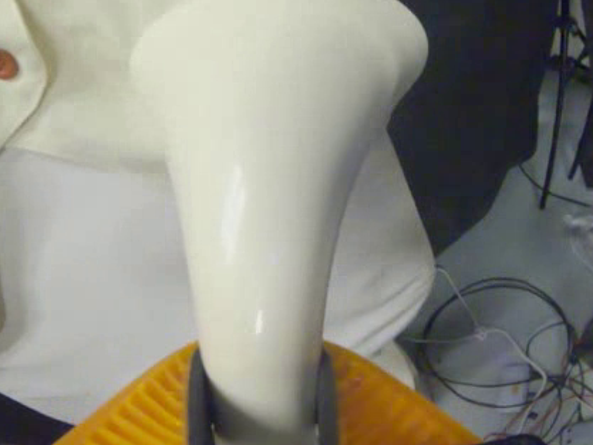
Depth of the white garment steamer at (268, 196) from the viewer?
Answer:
around 11.8 centimeters
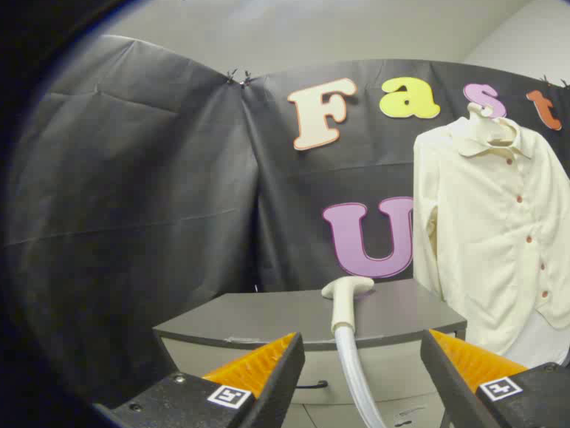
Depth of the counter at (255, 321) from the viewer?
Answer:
around 37.9 centimeters
